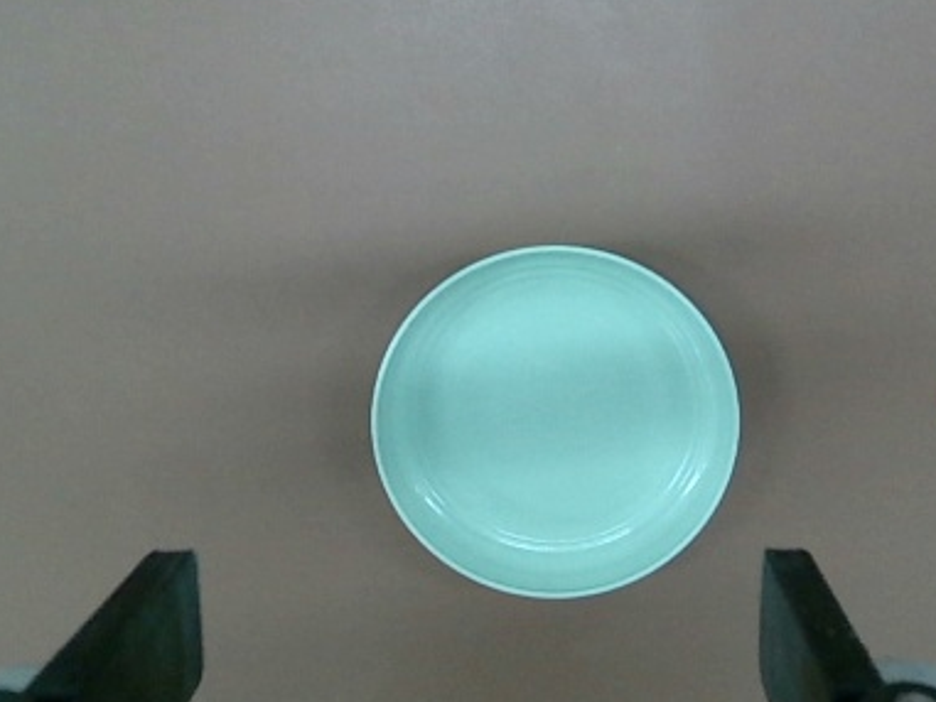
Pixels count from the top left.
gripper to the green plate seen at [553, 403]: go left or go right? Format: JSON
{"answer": "right"}
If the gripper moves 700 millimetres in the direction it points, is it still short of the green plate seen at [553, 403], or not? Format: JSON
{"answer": false}
